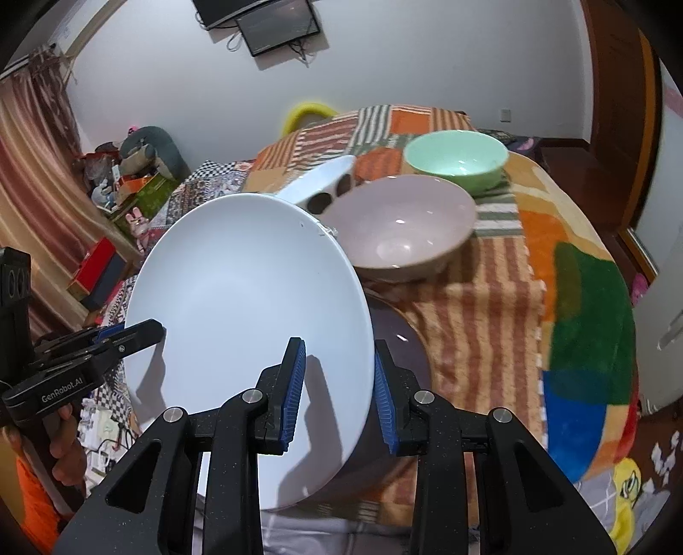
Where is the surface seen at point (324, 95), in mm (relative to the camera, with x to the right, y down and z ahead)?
(-57, -1081, 1240)

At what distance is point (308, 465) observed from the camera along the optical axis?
0.328 ft

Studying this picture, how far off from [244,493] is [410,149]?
0.394m

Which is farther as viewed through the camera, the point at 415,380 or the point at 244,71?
the point at 244,71

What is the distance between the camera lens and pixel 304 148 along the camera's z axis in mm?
721

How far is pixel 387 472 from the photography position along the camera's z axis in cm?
15.8

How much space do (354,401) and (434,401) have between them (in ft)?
0.134

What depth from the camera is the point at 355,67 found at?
3.601 feet

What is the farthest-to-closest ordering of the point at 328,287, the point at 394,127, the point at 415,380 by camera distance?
the point at 394,127 > the point at 328,287 > the point at 415,380

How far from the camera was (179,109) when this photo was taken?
3.936 ft

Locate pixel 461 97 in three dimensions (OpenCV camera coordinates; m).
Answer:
(0.777, -1.133, 1.173)

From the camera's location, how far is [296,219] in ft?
0.422

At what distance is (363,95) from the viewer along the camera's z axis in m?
1.233

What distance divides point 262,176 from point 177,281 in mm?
642

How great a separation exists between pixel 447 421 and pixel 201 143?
74.76 inches

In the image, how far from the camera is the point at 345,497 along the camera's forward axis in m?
0.157

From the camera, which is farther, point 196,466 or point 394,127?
point 394,127

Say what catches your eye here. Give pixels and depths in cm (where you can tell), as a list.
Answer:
- spotted white bowl (319, 182)
- white plate (243, 299): 14.6 cm
- dark plate (401, 342): 20.3 cm
- pale pink bowl (401, 231): 28.1 cm
- mint-green bowl (456, 158): 33.2 cm
